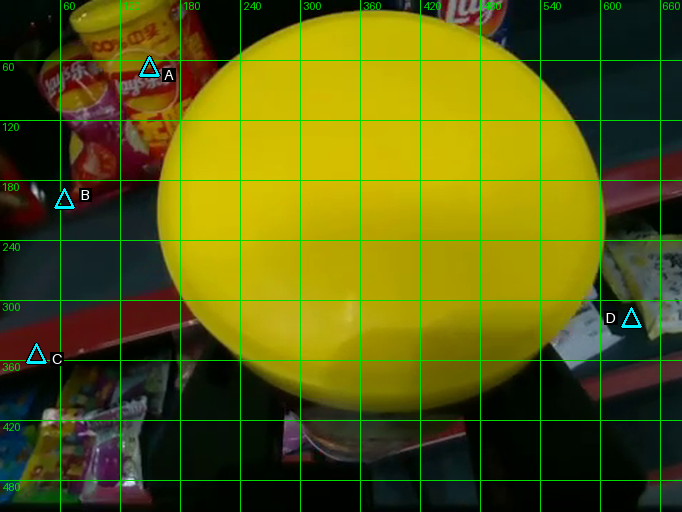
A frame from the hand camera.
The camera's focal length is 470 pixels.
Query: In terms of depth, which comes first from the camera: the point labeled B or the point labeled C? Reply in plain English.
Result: Of the point labeled C and the point labeled B, the one nearer the lens is the point labeled C.
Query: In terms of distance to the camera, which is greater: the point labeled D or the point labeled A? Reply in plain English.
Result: Ranking the point labeled D and the point labeled A by depth, the farther comes out as the point labeled D.
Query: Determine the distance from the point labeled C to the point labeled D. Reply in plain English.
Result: Between the point labeled C and the point labeled D, the distance is 83.8 cm.
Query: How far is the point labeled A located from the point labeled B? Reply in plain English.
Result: distance from the point labeled A to the point labeled B is roughly 30.7 cm
